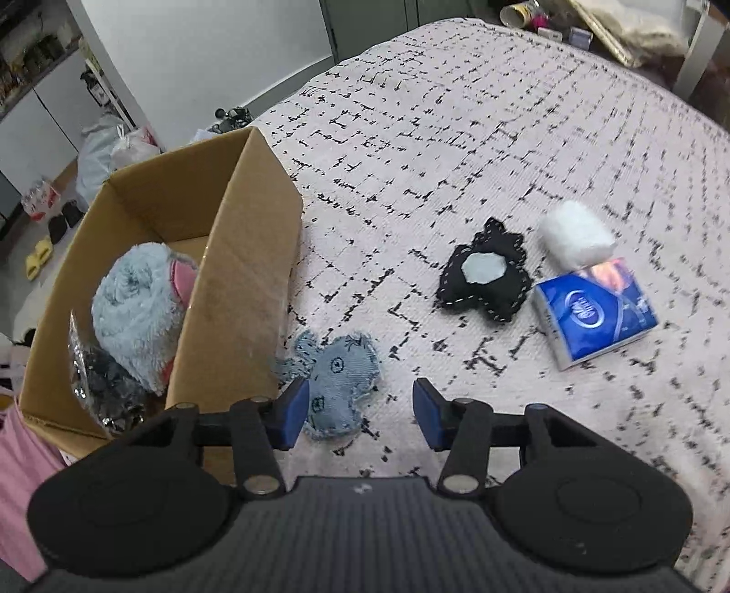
0.6 meters — is the point at (x=337, y=283) closer than that to the camera? Answer yes or no.

yes

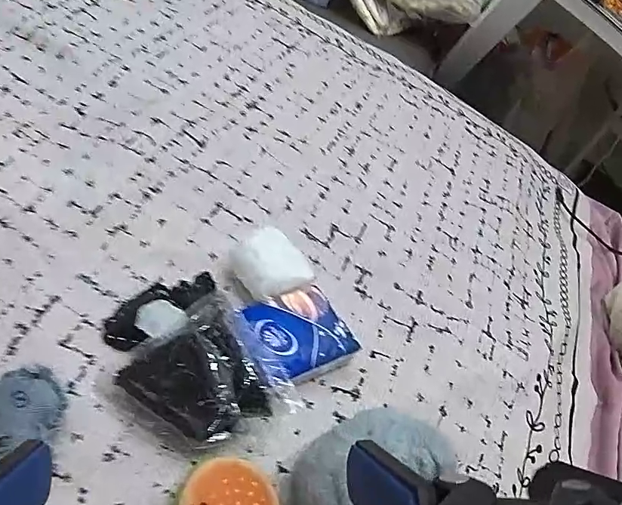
0.1 meters — is the point at (x=64, y=503) closer than that to the camera? Answer yes or no.

no

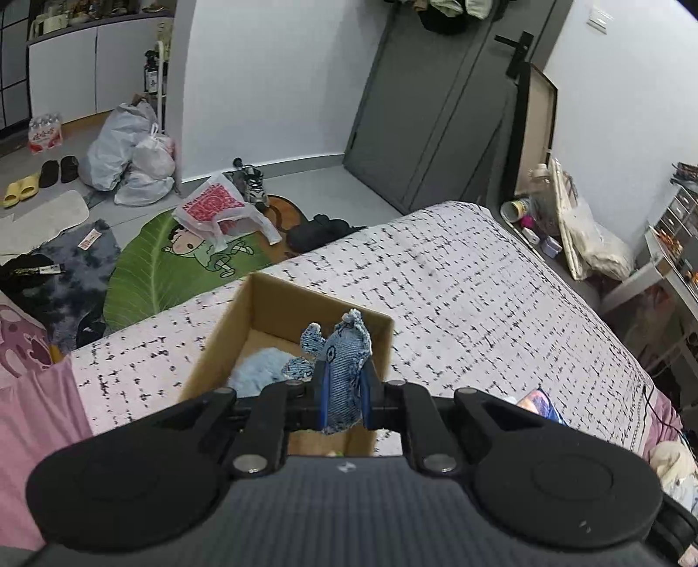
0.2 meters — is the point at (x=257, y=292) closer than that to the camera? Answer yes or no.

no

